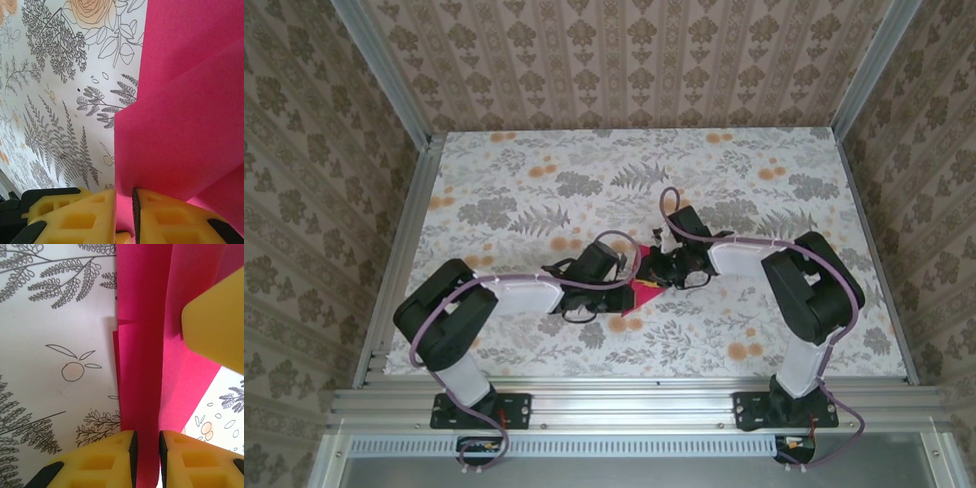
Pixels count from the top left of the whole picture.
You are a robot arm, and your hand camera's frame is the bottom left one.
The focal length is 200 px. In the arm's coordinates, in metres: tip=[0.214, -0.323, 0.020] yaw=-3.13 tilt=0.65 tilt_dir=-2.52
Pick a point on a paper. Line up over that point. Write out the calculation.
Paper: pixel (141, 346)
Going straight down, the gripper lands at: (144, 435)
Error right in the picture: about -0.001 m
Error up in the picture: about 0.043 m
Picture right, in the arm's axes = (cos(yaw), sin(yaw)) = (cos(-3.13), sin(-3.13)) = (-1.000, -0.012)
Picture up, in the arm's axes = (-sin(yaw), cos(yaw)) = (0.012, -1.000)
Move = error right * picture right + error up * picture up = -0.001 * (-1.000, -0.012) + 0.043 * (0.012, -1.000) = (0.002, -0.043) m
Goal = tip + move = (0.214, -0.323) + (0.002, -0.043) = (0.216, -0.366) m
Length of the move = sqrt(0.002^2 + (-0.043)^2) = 0.043 m
Already lined up (within 0.02 m)? 0.043 >= 0.02, so no
